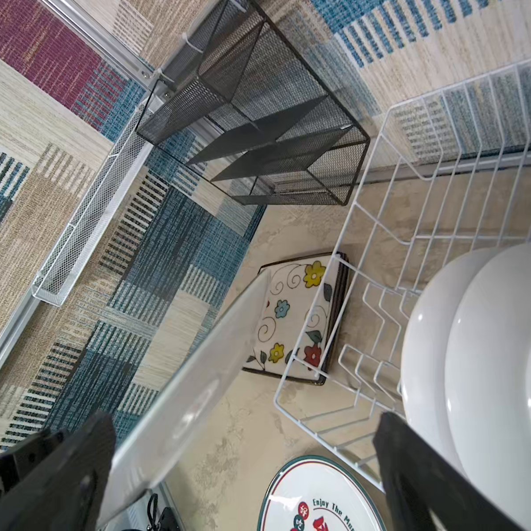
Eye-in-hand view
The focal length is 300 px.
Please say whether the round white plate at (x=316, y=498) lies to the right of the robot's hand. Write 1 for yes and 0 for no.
1

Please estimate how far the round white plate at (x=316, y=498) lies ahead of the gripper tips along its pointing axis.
roughly 16.9 centimetres

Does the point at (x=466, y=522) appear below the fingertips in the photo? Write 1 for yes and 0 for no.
1

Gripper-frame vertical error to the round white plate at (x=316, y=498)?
36.3 centimetres down

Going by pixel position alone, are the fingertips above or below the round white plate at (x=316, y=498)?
above

